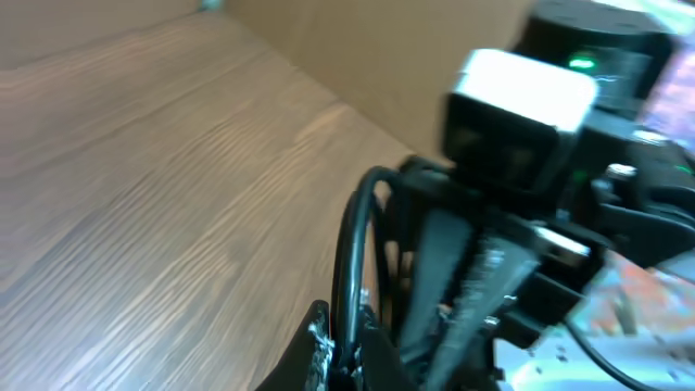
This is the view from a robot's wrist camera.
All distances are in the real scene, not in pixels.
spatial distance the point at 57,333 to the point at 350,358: 0.433 m.
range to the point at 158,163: 0.535 m.
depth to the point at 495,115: 0.118 m.
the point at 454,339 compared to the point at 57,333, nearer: The point at 454,339.
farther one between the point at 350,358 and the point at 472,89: The point at 472,89.
